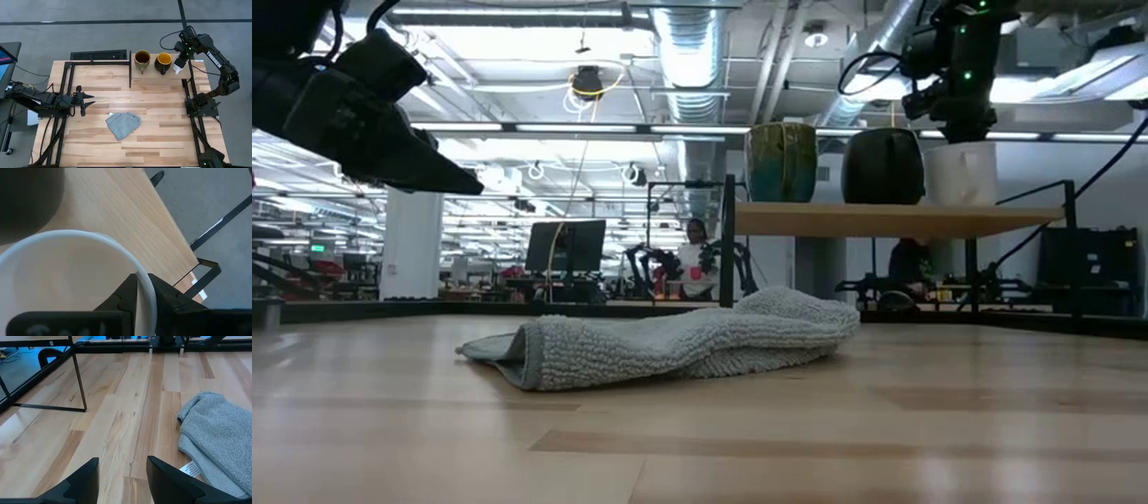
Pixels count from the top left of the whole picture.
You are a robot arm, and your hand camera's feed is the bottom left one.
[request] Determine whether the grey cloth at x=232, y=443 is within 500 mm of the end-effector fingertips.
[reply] Yep
